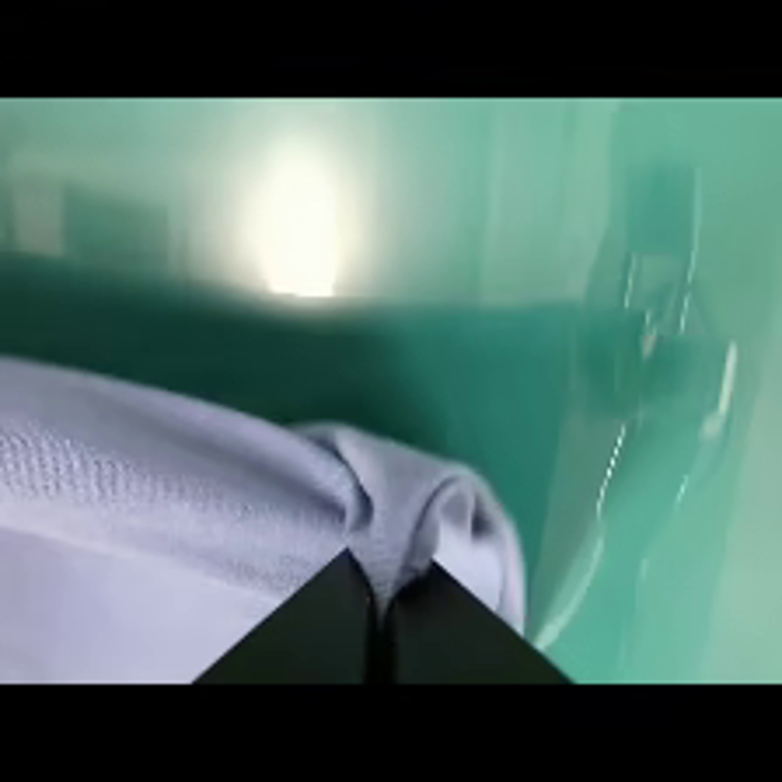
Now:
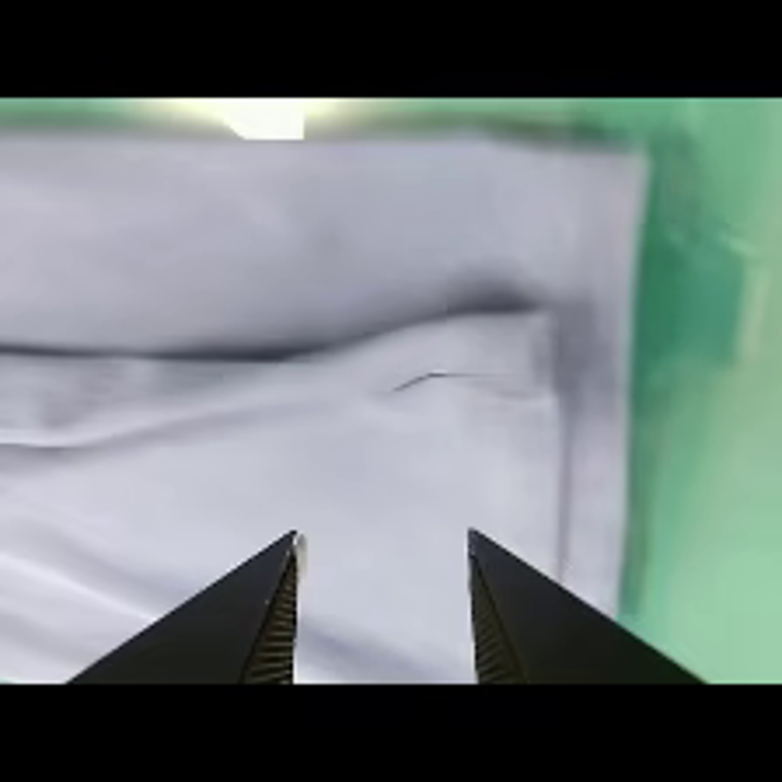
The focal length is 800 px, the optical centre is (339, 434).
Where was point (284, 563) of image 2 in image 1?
on the gripper
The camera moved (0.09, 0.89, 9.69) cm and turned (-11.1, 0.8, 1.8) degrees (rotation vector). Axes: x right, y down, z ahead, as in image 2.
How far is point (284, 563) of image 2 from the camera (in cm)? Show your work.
Same point in image 1: it moves with the camera, so can't triangulate
Estimated depth ~ 14.8 cm
